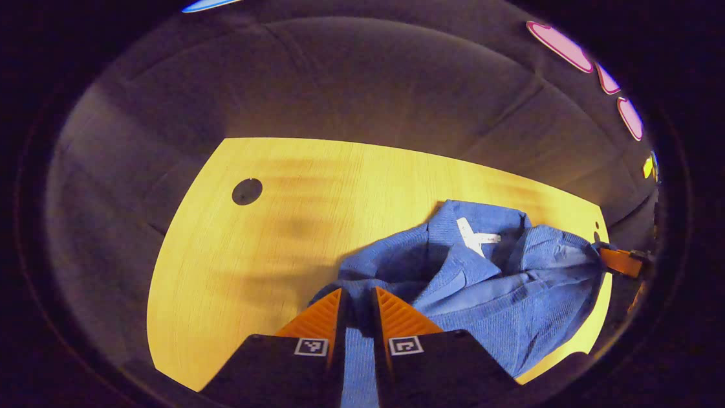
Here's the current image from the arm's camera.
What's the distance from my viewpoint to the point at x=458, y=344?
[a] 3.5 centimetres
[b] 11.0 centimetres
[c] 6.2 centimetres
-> [c]
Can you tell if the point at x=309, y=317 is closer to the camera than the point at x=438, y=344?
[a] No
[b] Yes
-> [a]
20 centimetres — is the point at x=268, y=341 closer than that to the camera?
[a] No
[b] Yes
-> [b]
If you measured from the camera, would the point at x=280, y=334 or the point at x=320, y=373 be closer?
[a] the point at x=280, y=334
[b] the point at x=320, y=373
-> [b]
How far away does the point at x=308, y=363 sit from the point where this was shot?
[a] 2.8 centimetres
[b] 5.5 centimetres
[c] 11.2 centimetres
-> [b]
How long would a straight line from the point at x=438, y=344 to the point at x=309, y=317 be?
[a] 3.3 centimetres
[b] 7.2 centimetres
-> [b]
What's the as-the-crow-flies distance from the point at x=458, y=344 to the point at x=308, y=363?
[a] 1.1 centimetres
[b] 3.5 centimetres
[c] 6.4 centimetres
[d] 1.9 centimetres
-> [c]
